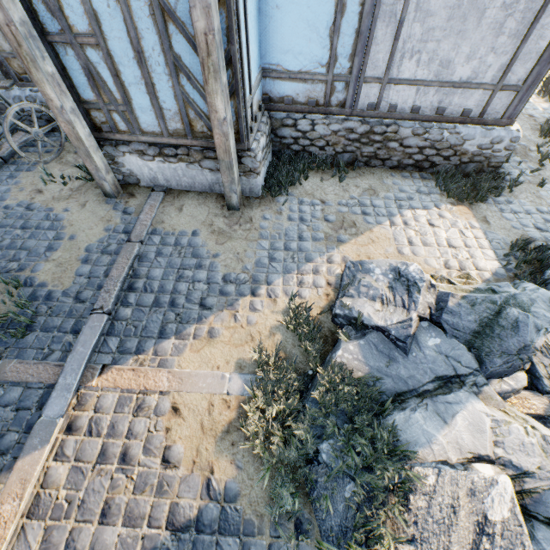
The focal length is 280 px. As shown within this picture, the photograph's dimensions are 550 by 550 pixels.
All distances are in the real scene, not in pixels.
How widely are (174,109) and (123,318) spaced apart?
3499 mm

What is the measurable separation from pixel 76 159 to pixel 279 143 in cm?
487

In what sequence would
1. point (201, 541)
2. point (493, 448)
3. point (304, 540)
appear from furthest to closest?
point (493, 448), point (201, 541), point (304, 540)

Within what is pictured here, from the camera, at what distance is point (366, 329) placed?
3.65 m

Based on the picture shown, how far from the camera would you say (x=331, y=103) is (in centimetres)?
558

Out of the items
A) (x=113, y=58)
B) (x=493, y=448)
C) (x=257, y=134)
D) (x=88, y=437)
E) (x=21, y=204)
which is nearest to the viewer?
(x=493, y=448)

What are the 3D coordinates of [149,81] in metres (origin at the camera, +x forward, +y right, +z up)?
(4.25, -1.93, 3.00)

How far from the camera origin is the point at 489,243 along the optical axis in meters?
5.00

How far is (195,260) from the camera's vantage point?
15.7ft

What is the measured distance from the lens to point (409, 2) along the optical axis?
167 inches

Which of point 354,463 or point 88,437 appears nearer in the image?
point 354,463

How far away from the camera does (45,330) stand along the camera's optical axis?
13.2 feet

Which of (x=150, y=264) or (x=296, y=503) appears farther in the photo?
(x=150, y=264)

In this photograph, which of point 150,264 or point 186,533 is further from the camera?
point 150,264

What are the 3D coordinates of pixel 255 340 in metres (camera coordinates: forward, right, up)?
(3.94, -0.28, -0.94)

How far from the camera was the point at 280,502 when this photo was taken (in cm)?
282

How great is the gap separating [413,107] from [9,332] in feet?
25.9

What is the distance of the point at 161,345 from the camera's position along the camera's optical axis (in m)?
3.89

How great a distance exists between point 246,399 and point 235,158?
3.83 m

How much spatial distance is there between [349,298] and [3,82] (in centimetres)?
939

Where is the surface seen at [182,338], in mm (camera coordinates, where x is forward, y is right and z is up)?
(3961, -1331, -910)

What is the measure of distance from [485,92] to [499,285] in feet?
12.4

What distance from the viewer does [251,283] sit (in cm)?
451
